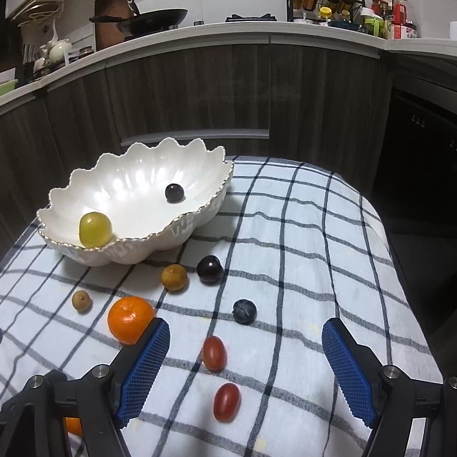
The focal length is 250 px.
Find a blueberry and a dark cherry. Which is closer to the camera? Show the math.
Blueberry: at (245, 312), depth ~ 21.1 cm
Dark cherry: at (209, 267), depth ~ 24.3 cm
Compare the depths: 21.1 < 24.3
Closer: blueberry
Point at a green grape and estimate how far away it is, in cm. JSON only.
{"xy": [95, 227], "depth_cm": 26.0}
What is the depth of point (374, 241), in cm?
28.0
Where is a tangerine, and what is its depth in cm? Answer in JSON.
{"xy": [131, 315], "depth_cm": 18.6}
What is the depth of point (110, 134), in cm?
81.9
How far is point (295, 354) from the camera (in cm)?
18.9
